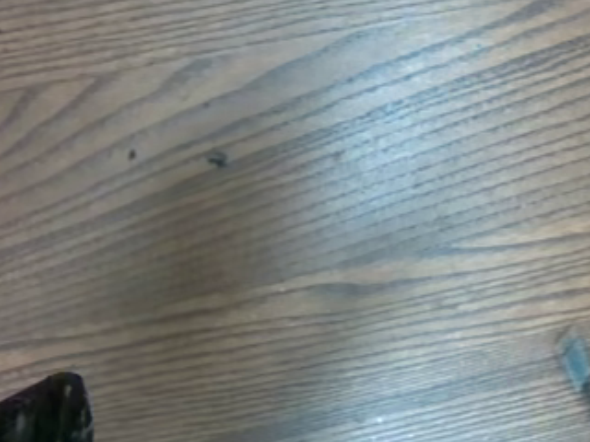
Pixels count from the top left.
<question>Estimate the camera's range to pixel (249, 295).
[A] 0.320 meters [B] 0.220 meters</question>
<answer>[A]</answer>
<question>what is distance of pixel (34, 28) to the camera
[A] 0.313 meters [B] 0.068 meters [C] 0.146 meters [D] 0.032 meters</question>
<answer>[A]</answer>
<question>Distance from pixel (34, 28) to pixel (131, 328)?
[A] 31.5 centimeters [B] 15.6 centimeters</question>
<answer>[B]</answer>
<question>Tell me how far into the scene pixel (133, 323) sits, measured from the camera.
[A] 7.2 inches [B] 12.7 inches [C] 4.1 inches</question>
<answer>[B]</answer>
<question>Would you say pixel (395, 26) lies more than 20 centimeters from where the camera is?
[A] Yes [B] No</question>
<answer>[A]</answer>
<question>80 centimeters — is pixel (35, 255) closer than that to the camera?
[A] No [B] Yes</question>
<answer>[B]</answer>
